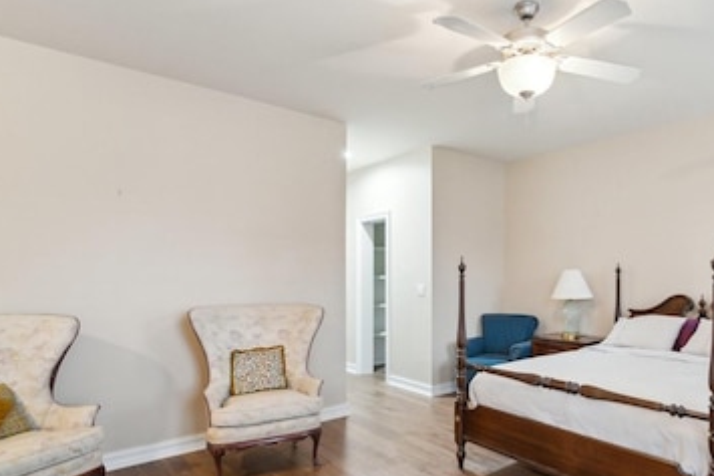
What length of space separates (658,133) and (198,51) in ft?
12.4

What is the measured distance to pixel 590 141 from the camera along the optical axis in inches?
183

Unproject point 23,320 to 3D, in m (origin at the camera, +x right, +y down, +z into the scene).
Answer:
(-1.89, 0.53, 3.34)

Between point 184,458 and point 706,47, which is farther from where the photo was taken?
point 184,458

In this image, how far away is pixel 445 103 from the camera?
13.0 ft

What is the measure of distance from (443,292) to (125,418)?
3.06m

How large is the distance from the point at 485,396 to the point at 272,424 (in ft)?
4.70

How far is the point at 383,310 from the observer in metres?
6.71

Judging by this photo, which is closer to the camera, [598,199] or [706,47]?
[706,47]

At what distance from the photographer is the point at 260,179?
170 inches

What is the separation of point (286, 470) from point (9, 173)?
2.55 m

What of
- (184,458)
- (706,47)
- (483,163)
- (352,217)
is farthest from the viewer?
(352,217)

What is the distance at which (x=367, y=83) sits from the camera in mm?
3724

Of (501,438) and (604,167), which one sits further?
(604,167)

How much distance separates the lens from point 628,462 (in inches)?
79.0

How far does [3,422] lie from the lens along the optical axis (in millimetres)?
2943

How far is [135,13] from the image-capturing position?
3.12m

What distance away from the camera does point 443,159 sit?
17.4 feet

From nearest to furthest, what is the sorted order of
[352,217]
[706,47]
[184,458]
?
[706,47] → [184,458] → [352,217]

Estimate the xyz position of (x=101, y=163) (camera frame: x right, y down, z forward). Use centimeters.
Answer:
(-163, -46, 382)

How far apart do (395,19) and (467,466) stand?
285 cm

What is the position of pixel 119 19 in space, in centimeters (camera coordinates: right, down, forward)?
(-123, -119, 321)

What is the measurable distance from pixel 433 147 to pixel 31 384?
3.85 meters
